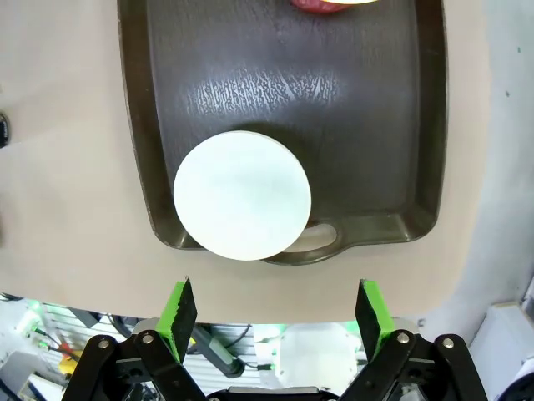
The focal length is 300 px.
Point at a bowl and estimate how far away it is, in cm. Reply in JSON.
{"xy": [242, 196], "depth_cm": 23.7}
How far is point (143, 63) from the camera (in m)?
0.24
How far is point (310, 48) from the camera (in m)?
0.24
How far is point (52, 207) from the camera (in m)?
0.32
